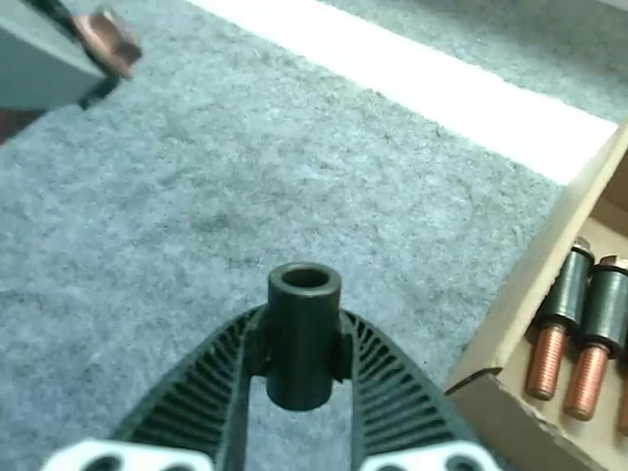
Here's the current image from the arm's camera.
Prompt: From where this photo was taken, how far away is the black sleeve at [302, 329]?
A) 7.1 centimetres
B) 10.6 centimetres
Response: B

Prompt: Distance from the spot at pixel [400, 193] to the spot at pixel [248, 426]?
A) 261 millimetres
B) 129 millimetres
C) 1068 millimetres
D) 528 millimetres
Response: B

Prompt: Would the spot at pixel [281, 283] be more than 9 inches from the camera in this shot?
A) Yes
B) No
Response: B

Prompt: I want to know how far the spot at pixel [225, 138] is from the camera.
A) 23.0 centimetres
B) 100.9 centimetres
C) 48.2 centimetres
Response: A

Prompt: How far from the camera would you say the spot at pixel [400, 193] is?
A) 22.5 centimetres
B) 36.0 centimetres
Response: A

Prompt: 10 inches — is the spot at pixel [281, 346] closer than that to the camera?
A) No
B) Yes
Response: B

